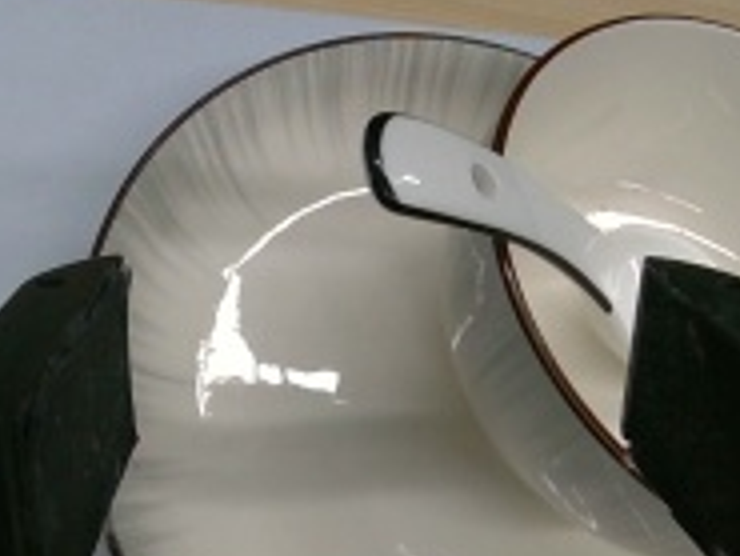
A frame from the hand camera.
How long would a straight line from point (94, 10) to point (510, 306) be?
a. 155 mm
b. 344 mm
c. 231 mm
a. 155 mm

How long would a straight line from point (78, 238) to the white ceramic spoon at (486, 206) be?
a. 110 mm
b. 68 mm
a. 110 mm

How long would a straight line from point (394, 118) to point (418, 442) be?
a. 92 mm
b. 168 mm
a. 92 mm

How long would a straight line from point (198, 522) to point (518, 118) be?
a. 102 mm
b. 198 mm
a. 102 mm

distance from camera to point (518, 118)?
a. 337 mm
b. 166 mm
b. 166 mm

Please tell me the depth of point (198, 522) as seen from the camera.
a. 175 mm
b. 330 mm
a. 175 mm

